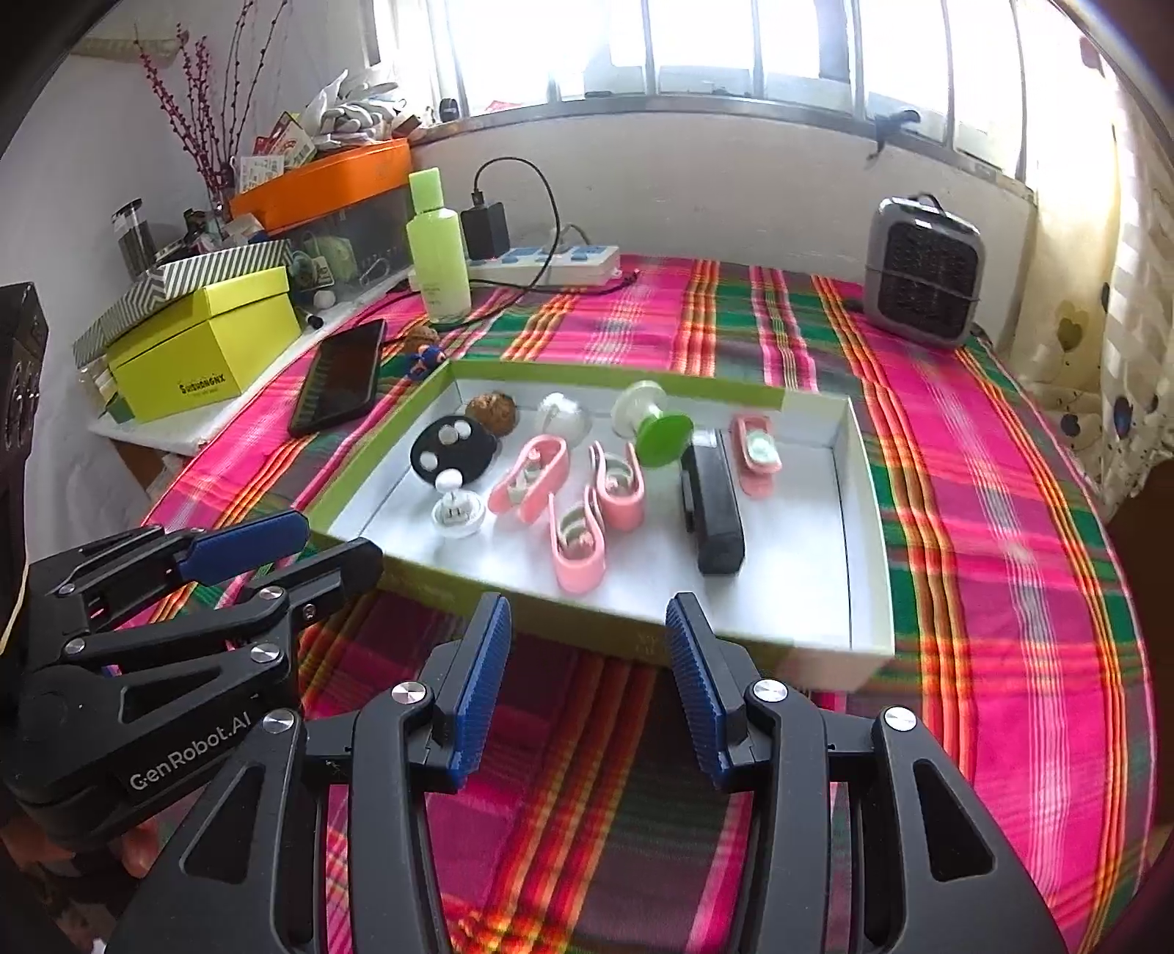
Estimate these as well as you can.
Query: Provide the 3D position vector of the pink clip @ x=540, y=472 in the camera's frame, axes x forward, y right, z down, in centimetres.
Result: (21.9, -2.1, -1.0)
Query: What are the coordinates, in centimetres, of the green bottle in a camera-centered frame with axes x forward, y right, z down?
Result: (34.6, -13.6, -23.5)
